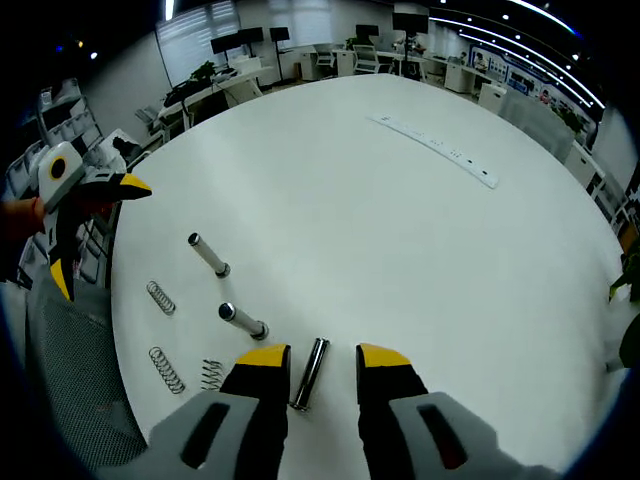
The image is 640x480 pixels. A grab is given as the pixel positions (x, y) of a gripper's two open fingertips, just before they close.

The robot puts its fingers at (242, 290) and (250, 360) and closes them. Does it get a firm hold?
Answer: Yes

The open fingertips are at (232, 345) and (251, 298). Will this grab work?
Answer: Yes

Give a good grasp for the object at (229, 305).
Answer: [[232, 335], [260, 310]]

